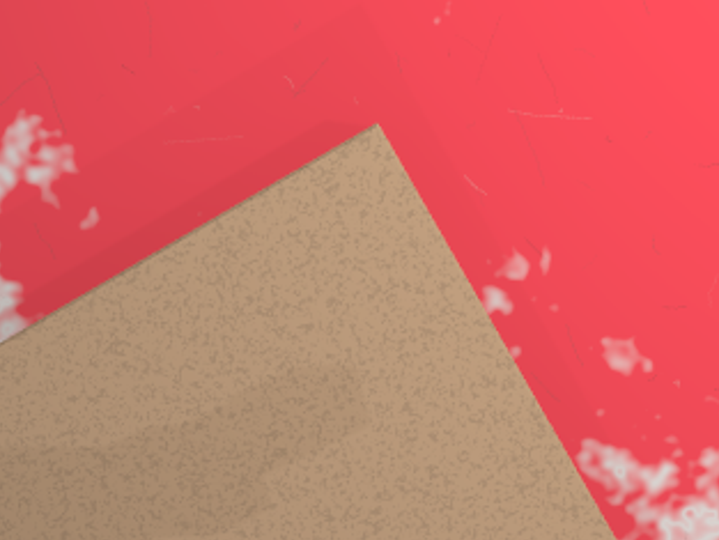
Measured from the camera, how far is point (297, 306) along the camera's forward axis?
0.203 meters

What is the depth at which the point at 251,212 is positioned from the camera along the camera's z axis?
20.1 cm

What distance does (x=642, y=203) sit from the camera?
0.223m

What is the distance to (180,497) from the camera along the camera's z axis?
208mm

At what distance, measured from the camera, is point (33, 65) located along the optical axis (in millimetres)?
217

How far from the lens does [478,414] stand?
0.207 metres

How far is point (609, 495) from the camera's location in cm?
23.1

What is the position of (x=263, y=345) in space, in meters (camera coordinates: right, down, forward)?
(-0.023, 0.018, 0.204)

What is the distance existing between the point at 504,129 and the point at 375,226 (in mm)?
45

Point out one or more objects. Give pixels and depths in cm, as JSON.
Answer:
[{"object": "box", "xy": [269, 515], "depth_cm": 20.9}]

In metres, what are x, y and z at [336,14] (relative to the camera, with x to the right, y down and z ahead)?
(-0.006, -0.064, 0.216)

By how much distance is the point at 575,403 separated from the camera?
0.228 metres
